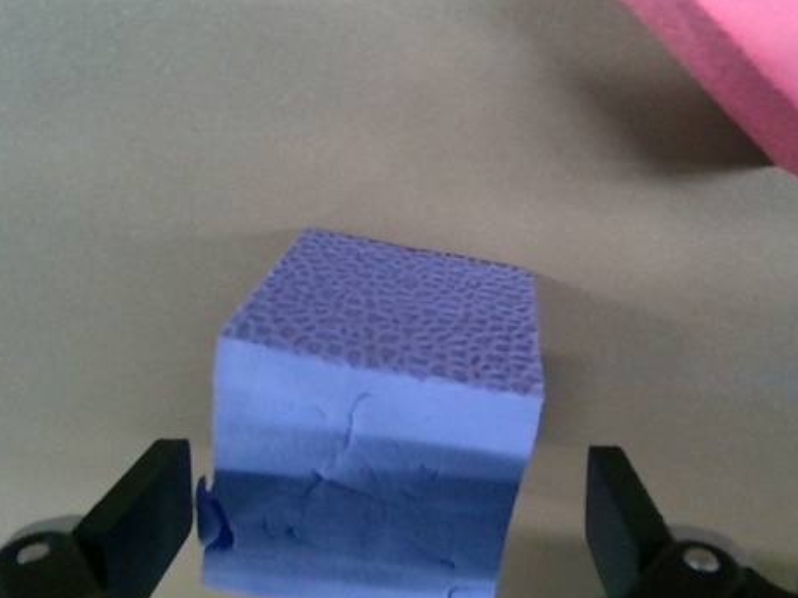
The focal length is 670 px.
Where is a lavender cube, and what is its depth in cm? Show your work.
Position in the image: (379, 366)
Edge pixels: (216, 400), (526, 460)
Size in the image = √((526 − 216)² + (460 − 400)²) = 316 px
True size ≈ 5.7 cm
Depth = focal length × true size ÷ size in the image = 670 × 5.7 ÷ 316 = 12.1 cm
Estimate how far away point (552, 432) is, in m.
0.186
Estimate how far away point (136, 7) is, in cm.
15.8
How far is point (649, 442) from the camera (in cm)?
18.5
